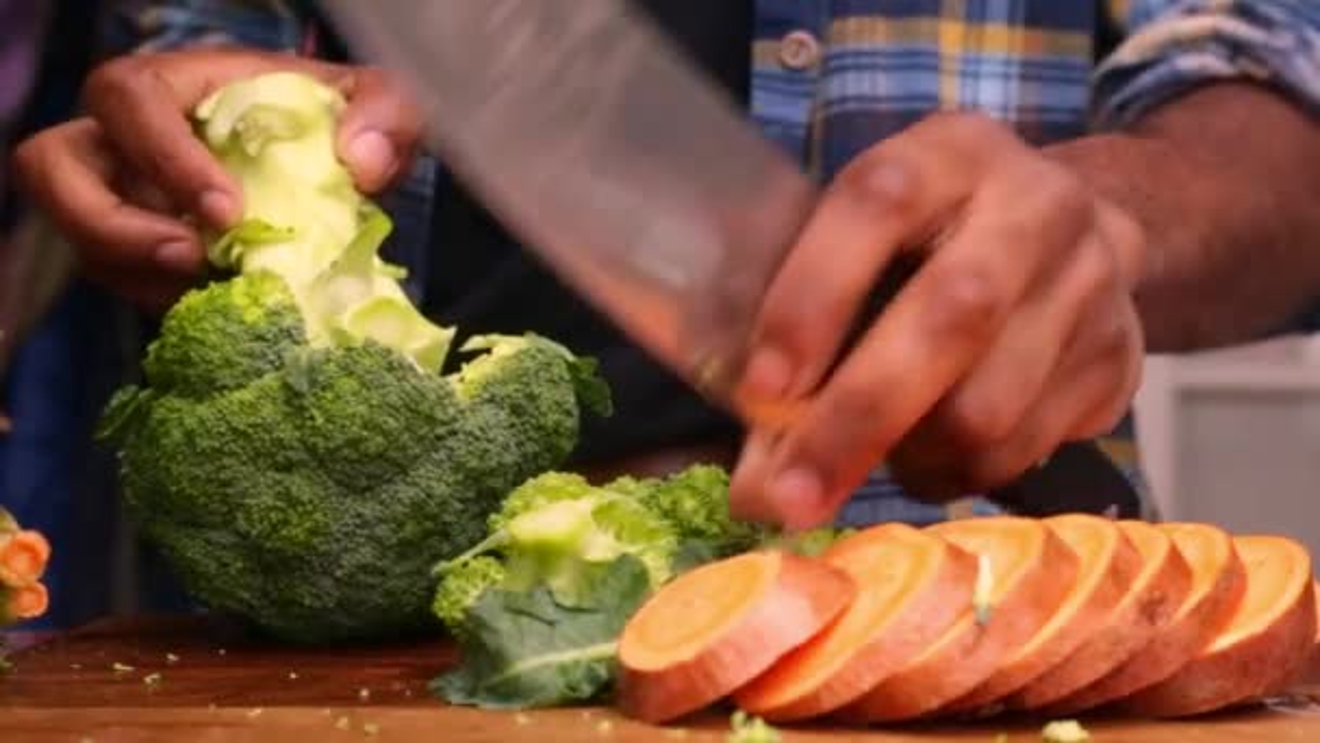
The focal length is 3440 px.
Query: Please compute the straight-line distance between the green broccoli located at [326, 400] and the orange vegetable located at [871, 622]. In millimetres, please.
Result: 230 mm.
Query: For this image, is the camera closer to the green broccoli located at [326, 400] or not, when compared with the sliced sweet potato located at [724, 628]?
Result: No.
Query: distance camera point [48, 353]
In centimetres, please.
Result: 147.4 cm.
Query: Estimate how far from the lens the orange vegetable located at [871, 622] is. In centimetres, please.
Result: 93.3 cm.
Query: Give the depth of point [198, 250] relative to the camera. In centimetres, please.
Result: 116.0 cm.
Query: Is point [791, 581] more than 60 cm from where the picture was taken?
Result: Yes.
